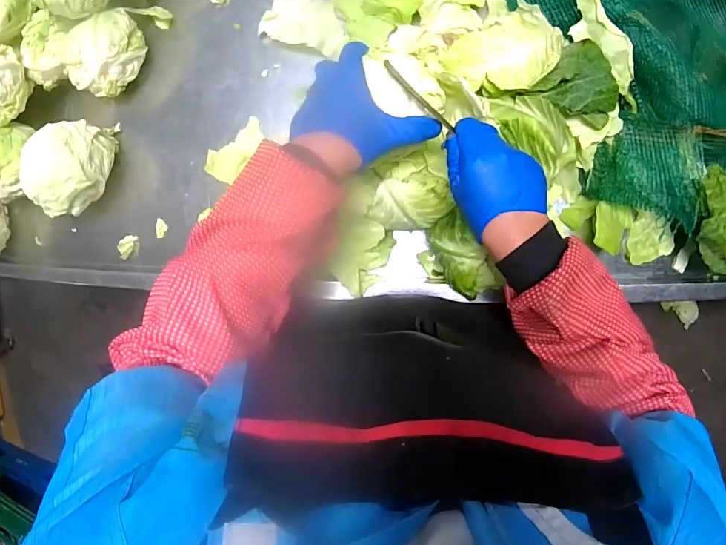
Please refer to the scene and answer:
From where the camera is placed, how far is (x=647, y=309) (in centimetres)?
126.4

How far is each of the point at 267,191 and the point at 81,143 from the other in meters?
0.304

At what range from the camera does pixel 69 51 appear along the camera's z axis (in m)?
0.426

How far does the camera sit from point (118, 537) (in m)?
0.157

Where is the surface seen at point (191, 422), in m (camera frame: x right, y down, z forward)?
(-0.092, 0.084, 0.229)

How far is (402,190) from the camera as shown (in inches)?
17.54

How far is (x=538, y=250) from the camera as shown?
37.8cm

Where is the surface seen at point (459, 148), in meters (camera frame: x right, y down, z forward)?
(0.085, -0.106, 0.381)

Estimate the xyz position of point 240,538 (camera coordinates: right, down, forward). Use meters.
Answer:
(-0.049, 0.113, 0.163)

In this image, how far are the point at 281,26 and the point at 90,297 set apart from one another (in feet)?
4.002

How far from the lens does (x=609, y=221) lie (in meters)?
0.456

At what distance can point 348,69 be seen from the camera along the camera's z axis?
1.306 feet

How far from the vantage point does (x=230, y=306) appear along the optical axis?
1.087ft

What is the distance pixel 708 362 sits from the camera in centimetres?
117.5

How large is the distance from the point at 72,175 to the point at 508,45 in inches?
20.31

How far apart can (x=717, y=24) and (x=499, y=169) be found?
16.22 inches

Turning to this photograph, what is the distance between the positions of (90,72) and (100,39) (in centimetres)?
4.4
